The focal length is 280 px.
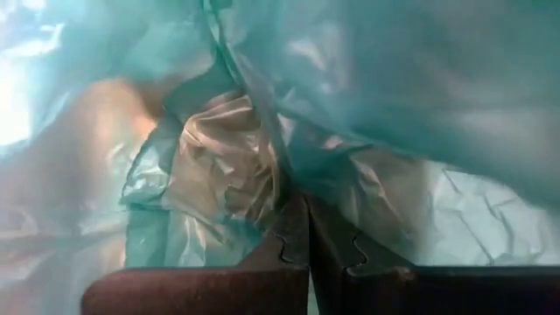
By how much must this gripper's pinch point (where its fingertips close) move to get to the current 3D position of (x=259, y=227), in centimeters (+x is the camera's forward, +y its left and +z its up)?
(0.4, 1.9, -0.8)

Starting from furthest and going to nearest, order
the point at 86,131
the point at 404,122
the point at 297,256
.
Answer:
the point at 86,131
the point at 404,122
the point at 297,256

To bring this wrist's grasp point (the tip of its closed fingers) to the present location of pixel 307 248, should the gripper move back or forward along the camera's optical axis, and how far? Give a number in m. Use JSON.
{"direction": "back", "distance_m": 0.043}

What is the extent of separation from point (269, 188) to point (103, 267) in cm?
7.5

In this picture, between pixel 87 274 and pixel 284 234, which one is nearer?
pixel 284 234

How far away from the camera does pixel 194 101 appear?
0.13m

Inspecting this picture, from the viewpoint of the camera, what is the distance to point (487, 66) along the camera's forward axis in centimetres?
11.1

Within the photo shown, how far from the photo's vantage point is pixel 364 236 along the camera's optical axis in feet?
0.23

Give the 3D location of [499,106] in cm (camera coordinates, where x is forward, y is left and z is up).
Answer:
(10.7, -8.3, 2.1)

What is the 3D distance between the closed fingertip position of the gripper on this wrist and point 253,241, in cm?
2.5

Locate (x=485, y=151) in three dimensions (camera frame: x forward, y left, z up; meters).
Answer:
(0.105, -0.076, 0.003)

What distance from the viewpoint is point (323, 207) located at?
9.1 centimetres

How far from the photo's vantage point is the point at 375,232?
0.10 m

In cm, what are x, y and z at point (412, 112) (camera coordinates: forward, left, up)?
(11.1, -5.1, 1.9)

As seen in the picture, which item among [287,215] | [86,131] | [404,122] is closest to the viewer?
[287,215]

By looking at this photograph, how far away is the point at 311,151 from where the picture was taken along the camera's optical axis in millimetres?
117

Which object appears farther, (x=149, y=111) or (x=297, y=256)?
(x=149, y=111)

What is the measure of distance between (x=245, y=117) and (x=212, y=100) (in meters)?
0.02

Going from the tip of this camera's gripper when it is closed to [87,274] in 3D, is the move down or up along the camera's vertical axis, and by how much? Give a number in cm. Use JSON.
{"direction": "down", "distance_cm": 2.8}

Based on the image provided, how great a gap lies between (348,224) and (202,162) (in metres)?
0.07

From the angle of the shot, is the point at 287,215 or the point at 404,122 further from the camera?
the point at 404,122

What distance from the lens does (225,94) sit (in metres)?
0.13

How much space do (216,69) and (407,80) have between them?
0.272 ft

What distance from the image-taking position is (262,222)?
0.373ft

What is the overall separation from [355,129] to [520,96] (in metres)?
0.06

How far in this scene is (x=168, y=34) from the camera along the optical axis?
0.434 feet

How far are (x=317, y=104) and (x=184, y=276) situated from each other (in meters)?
0.10
